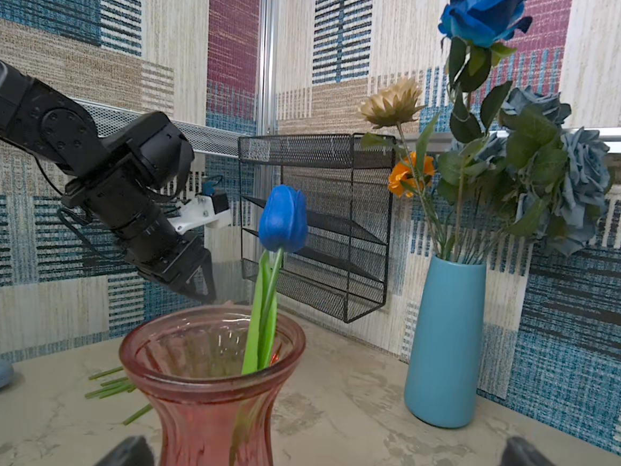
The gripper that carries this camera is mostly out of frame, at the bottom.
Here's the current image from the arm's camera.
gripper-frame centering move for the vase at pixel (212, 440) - Left 5.5 centimeters, down 7.1 centimeters.
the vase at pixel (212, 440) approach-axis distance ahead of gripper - 6.1 centimeters.
